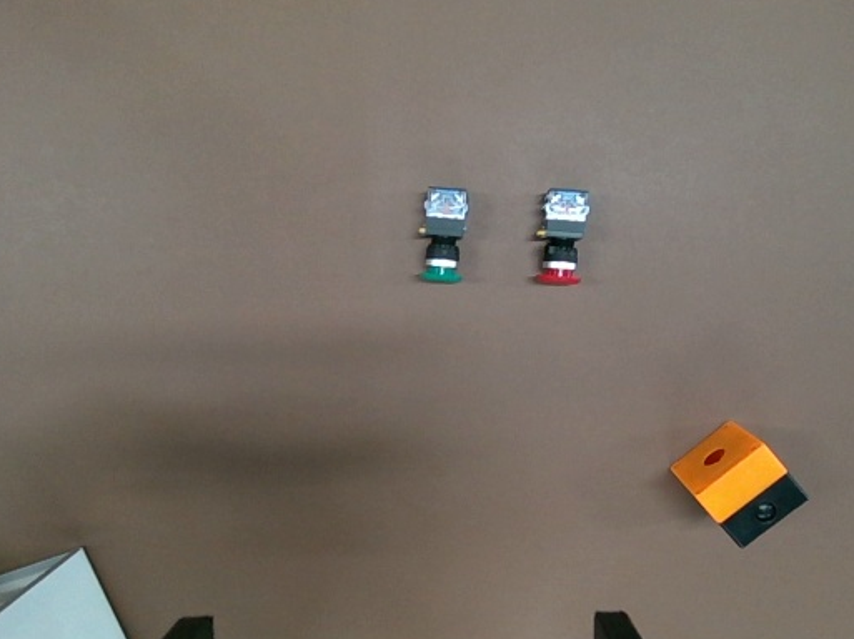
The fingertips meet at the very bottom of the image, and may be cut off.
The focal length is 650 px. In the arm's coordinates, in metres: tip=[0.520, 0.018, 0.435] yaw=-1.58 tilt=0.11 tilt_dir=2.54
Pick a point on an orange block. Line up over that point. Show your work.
Orange block: at (731, 466)
Going straight down, the gripper lands at: (461, 356)
Offset right in the image ≈ 0.229 m
Offset up in the image ≈ -0.084 m
Image right, in the arm's axes = (cos(yaw), sin(yaw)) = (cos(-1.58), sin(-1.58)) = (-0.009, -1.000)
Image up, in the arm's axes = (-sin(yaw), cos(yaw)) = (1.000, -0.009)
Move = offset right × image right + offset up × image up = 0.229 × (-0.009, -1.000) + (-0.084) × (1.000, -0.009) = (-0.086, -0.228) m
Goal = tip + move = (0.520, 0.018) + (-0.086, -0.228) = (0.434, -0.210) m
Length of the move = √((-0.086)² + (-0.228)²) = 0.244 m
Lined up to begin with (within 0.02 m)? 0.244 ≥ 0.02, so no
